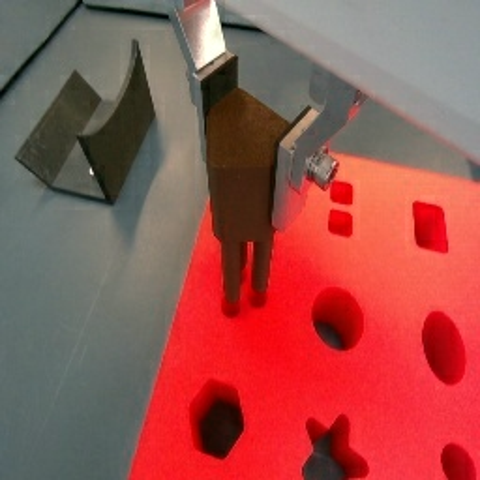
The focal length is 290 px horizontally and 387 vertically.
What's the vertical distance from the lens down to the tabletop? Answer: About 9.6 in.
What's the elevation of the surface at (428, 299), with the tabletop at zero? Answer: About 1.9 in.
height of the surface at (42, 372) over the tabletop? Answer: About 0.0 in.
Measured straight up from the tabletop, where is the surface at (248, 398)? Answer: About 1.9 in.
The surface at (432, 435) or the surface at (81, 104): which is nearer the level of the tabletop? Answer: The surface at (81, 104).
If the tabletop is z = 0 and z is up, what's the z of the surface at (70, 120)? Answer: About 0.7 in.
